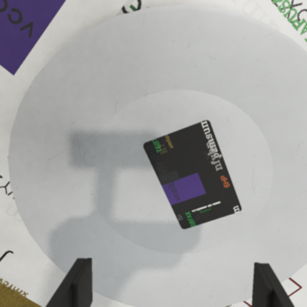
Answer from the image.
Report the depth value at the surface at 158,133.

238 mm

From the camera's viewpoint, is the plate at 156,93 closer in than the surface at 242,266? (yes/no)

Yes

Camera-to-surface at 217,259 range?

280 mm

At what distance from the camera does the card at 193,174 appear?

250 mm

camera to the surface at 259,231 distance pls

266 mm

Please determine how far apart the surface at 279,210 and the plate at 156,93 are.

138 mm

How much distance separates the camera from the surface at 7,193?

272 mm

